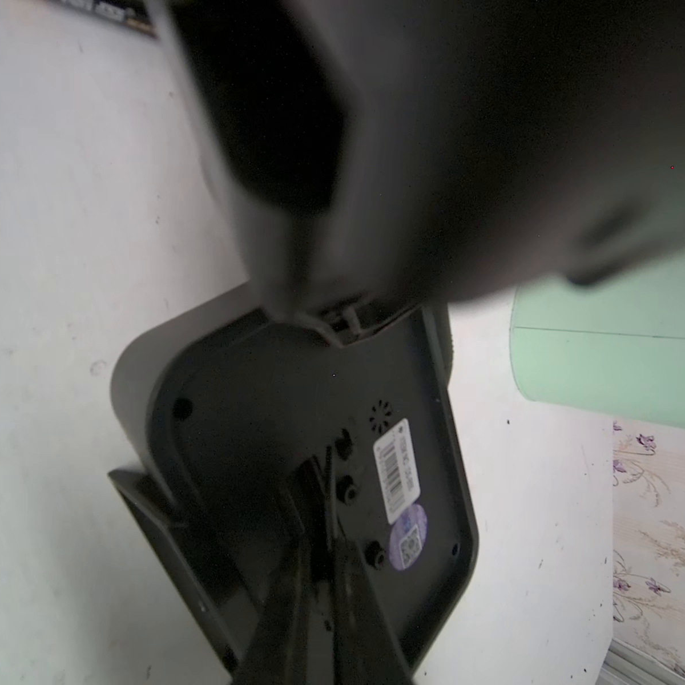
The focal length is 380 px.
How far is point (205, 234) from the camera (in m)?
0.122
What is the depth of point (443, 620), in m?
0.158
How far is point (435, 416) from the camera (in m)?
0.150
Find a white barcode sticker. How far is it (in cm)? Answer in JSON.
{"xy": [393, 450], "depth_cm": 13.4}
